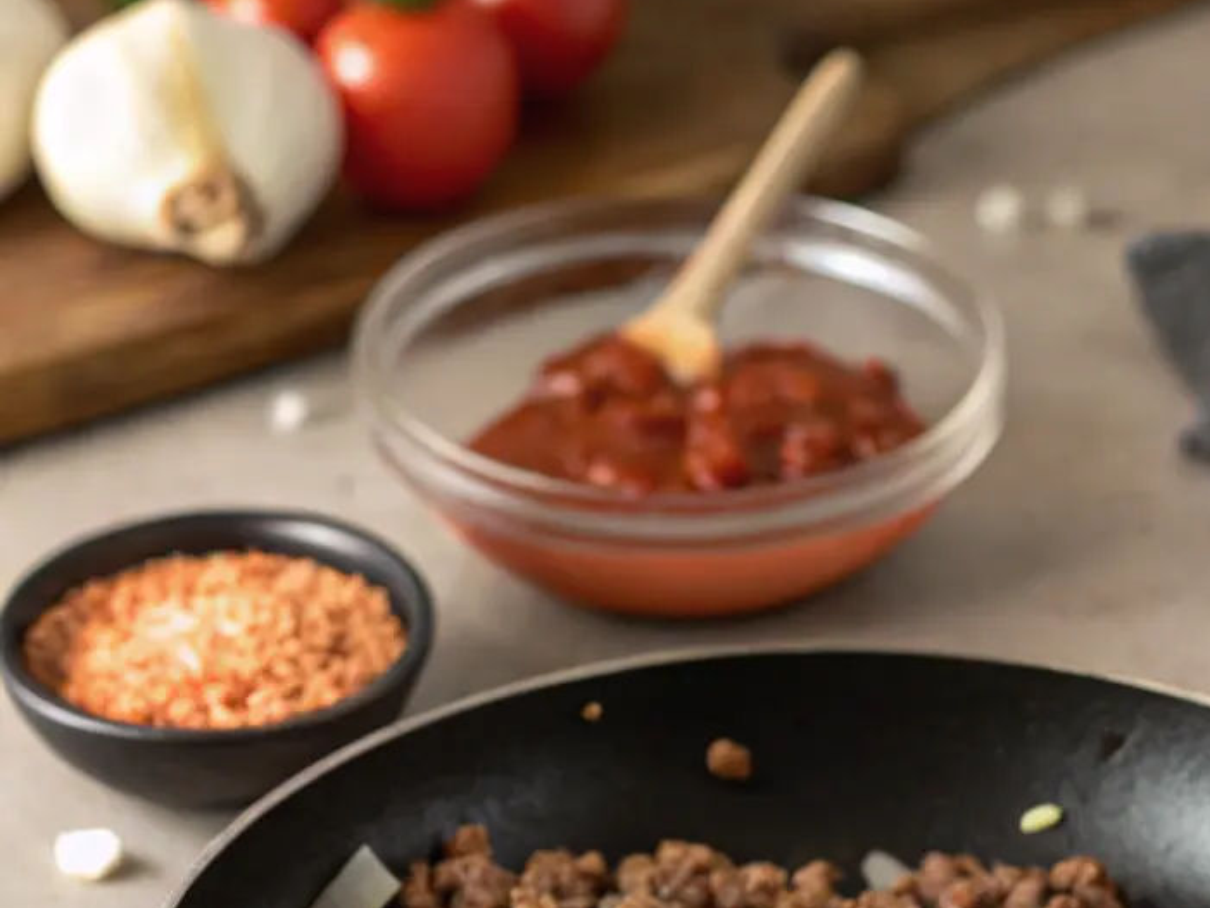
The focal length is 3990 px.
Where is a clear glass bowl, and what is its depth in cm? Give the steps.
Location: (606, 278)
Opposite edges: (358, 385), (1000, 406)
Span in the image = sqrt((1000 - 358)^2 + (406 - 385)^2) = 642 px
Real span ≈ 17.5 cm
Depth = focal length * real span / span in the image = 3990 * 17.5 / 642 = 108.8 cm
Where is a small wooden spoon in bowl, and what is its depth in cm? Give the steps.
Location: (741, 223)
Opposite edges: (660, 359), (851, 49)
Span in the image = sqrt((851 - 660)^2 + (359 - 49)^2) = 364 px
Real span ≈ 9.8 cm
Depth = focal length * real span / span in the image = 3990 * 9.8 / 364 = 107.4 cm
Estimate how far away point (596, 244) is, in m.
1.123
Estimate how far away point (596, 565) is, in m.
0.993
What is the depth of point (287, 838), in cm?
87.2
